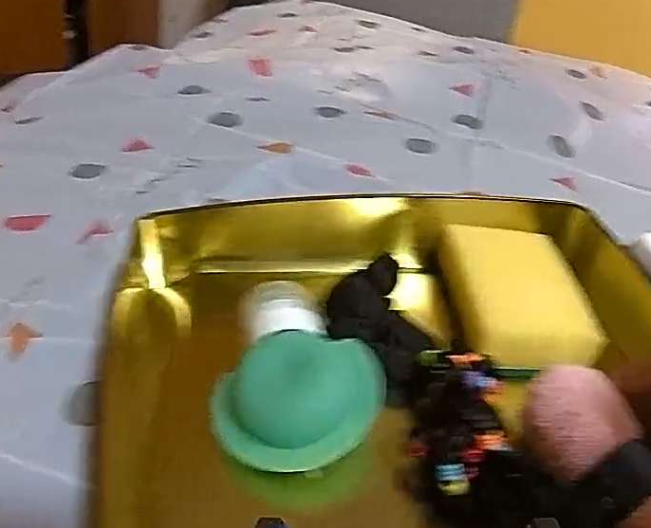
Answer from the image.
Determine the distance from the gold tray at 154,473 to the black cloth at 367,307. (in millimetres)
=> 126 millimetres
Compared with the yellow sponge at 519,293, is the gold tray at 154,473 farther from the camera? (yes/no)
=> No
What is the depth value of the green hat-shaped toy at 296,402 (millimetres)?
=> 234 millimetres
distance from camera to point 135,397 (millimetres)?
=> 263 millimetres
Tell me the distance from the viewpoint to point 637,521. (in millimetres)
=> 188 millimetres
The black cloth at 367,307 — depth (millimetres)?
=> 278 millimetres
